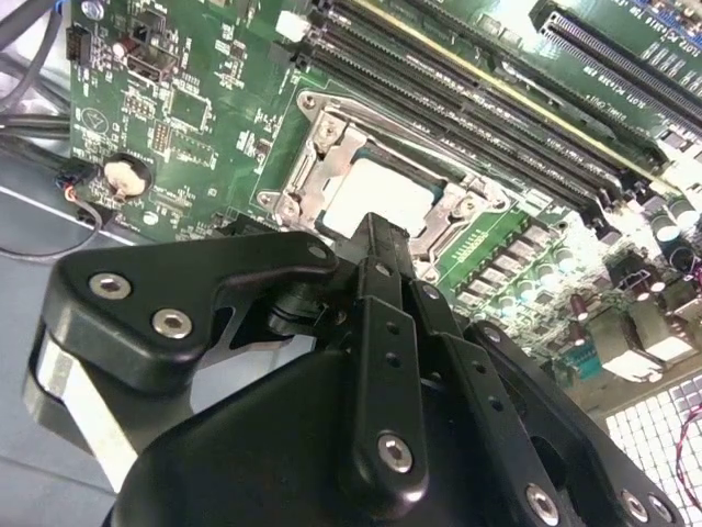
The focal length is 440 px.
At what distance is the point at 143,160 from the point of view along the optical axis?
0.211 meters

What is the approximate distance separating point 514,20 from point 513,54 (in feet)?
0.037

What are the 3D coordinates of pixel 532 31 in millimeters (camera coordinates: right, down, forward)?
(63, -79, 148)

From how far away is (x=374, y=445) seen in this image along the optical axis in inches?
2.50

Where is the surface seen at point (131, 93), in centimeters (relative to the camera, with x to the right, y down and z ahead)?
(-9.5, -7.3, 18.8)

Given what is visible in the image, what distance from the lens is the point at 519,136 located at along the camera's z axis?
17.1 cm

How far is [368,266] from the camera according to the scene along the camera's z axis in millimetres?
123

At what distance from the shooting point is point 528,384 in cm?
10.5

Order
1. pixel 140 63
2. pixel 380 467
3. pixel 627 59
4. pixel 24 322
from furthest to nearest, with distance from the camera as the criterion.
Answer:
pixel 24 322 → pixel 140 63 → pixel 627 59 → pixel 380 467

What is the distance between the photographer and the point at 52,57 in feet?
0.644

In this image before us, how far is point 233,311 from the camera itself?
96 mm

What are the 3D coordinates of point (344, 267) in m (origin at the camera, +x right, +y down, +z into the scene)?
(-0.001, 0.002, 0.123)

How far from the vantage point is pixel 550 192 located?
0.607 ft

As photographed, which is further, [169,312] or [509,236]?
[509,236]

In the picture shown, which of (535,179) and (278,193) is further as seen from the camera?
(278,193)

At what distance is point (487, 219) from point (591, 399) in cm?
13.0

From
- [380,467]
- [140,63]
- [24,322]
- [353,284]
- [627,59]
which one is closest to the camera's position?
[380,467]

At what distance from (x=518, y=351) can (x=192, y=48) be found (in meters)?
0.162

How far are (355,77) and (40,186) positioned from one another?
7.45 inches

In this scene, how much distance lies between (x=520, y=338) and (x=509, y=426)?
192 millimetres

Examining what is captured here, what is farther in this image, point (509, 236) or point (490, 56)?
point (509, 236)

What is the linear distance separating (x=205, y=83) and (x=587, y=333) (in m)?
0.228

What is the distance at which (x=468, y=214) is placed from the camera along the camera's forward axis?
199 millimetres
